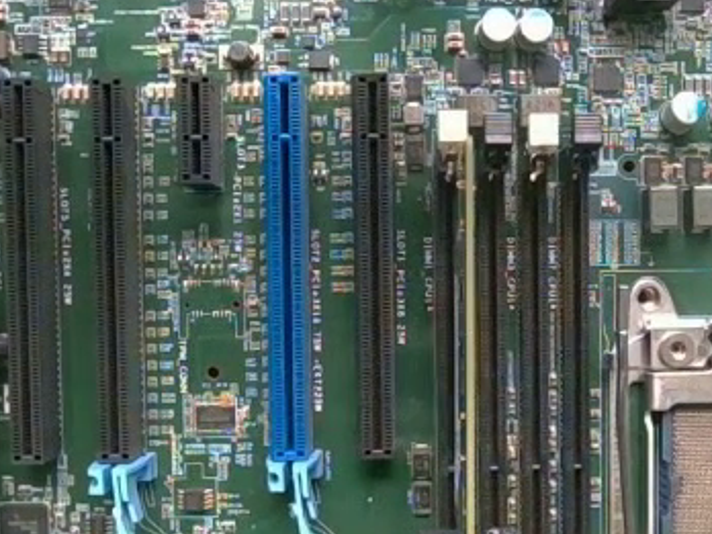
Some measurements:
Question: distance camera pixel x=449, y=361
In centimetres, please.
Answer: 19.7

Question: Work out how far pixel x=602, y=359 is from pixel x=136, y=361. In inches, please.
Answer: 4.5

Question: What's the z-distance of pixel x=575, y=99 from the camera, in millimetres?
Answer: 198

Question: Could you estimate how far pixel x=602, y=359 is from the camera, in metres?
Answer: 0.196

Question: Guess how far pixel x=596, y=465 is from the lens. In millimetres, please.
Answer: 194

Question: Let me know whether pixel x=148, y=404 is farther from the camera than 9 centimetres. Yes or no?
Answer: Yes

